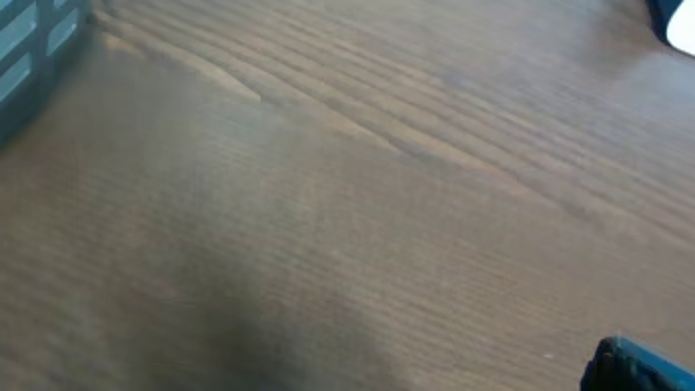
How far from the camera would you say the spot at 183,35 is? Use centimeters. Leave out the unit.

32.6

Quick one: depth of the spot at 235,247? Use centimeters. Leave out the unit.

26.2

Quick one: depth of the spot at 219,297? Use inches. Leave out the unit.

9.7

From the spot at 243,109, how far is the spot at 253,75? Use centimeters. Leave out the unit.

2.6

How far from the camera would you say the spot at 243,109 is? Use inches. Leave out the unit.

12.2

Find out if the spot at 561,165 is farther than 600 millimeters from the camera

no

